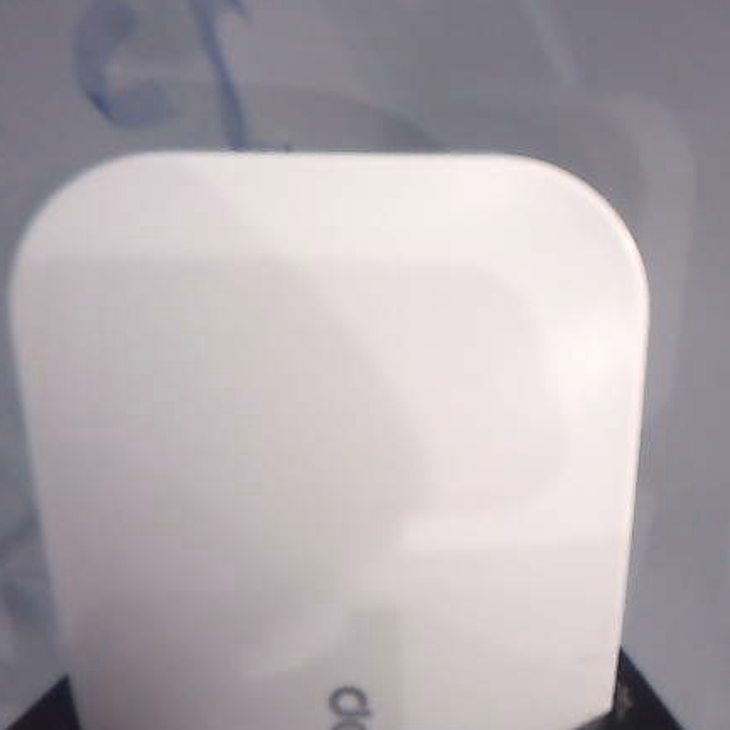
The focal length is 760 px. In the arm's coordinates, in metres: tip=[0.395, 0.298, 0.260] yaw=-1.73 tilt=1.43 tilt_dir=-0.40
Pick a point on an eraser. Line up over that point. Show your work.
Eraser: pixel (331, 459)
Going straight down, the gripper lands at: (361, 670)
Offset right in the image ~ -0.025 m
Offset up in the image ~ 0.012 m
Image right, in the arm's axes = (cos(yaw), sin(yaw)) = (cos(-1.73), sin(-1.73)) = (-0.159, -0.987)
Image up, in the arm's axes = (-sin(yaw), cos(yaw)) = (0.987, -0.159)
Move = offset right * image right + offset up * image up = -0.025 * (-0.159, -0.987) + 0.012 * (0.987, -0.159) = (0.016, 0.023) m
Target = tip + move = (0.395, 0.298) + (0.016, 0.023) = (0.411, 0.321) m
Length of the move = sqrt(0.016**2 + 0.023**2) = 0.028 m
Lined up to begin with (within 0.02 m)? 0.028 >= 0.02, so no
